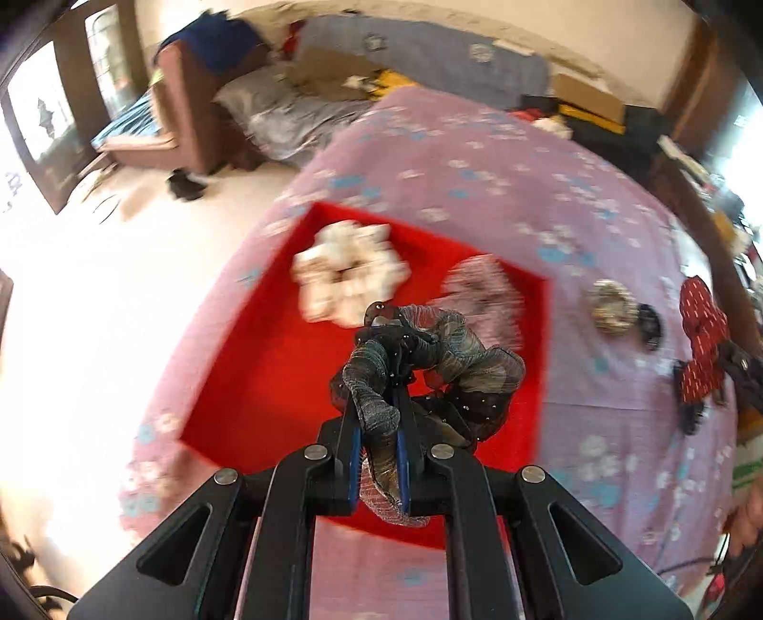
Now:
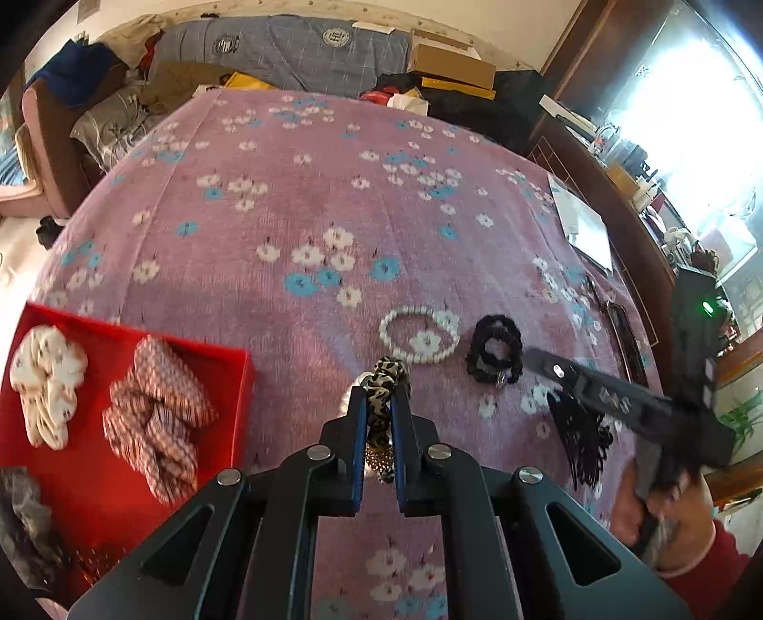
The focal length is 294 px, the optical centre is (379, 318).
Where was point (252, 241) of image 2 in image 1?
[510, 217]
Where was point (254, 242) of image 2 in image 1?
[511, 218]
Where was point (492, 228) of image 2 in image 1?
[638, 249]
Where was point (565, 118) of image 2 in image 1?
[681, 161]
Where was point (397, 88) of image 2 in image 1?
[541, 111]
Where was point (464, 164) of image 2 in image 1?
[617, 196]
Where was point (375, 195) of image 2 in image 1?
[573, 209]
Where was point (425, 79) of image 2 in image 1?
[563, 106]
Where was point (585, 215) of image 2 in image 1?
[695, 252]
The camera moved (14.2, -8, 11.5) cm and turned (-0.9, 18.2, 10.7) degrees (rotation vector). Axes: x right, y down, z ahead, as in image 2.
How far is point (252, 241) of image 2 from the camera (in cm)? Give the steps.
In image 1: (510, 217)
Lens distortion: too large to triangulate
Depth by eye ≈ 23.9 cm
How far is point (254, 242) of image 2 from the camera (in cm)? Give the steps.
In image 1: (511, 218)
Lens distortion: too large to triangulate
Depth by eye ≈ 23.9 cm
